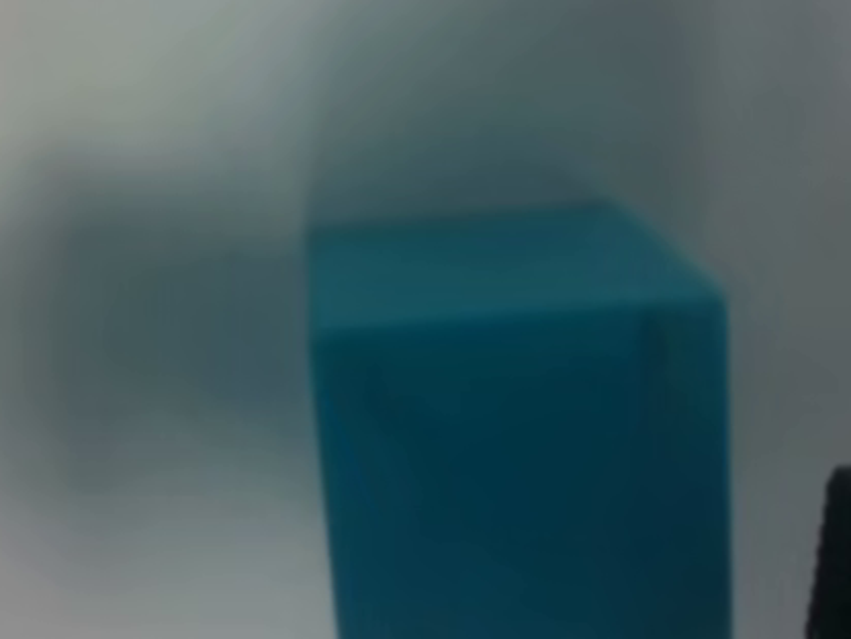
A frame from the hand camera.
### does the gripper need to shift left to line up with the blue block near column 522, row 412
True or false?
false

